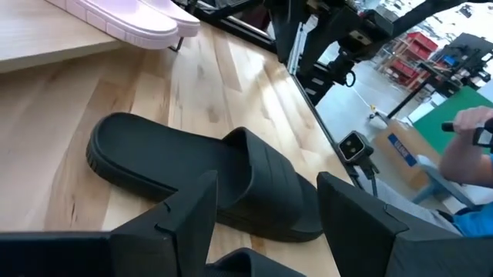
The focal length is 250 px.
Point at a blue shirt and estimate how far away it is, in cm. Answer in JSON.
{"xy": [473, 223], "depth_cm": 70.1}
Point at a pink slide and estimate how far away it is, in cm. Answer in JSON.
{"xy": [125, 18], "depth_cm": 29.9}
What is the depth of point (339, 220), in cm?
8.2
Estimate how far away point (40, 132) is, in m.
0.222
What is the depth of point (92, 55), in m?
0.330
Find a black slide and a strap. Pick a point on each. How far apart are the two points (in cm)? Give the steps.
Black slide: at (148, 157), depth ≈ 22.6 cm
Strap: at (269, 204), depth ≈ 23.0 cm
Offset in the image plane ≈ 11.9 cm
Depth offset = 23.0 − 22.6 = 0.4 cm
Total distance = √(offset in the image plane² + depth offset²) = √(11.9² + 0.4²) = 11.9 cm
